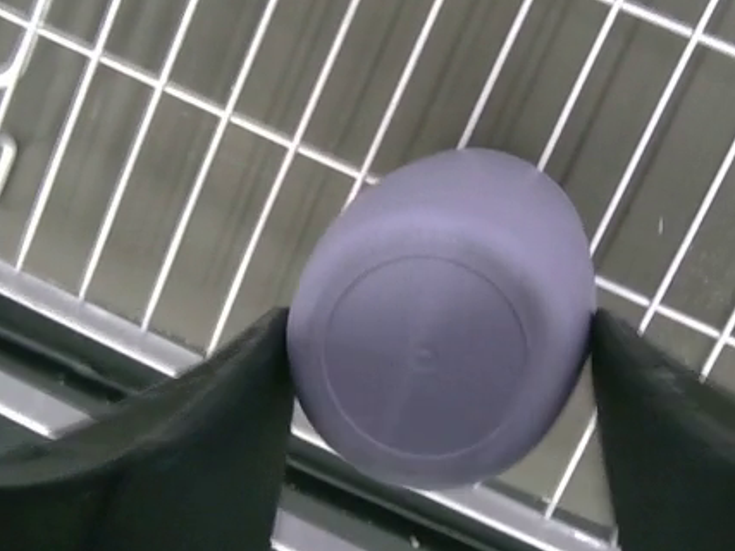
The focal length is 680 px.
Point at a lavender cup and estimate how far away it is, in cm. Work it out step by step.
Pixel: (431, 305)
Endpoints: (314, 251), (576, 382)
Size in the image = √((576 - 314)² + (382 - 251)²) = 293 px
True size ≈ 5.3 cm
Depth = focal length × true size / size in the image = 680 × 5.3 / 293 = 12.3 cm
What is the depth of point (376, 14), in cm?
26.5
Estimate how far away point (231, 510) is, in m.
0.099
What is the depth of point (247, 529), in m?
0.105
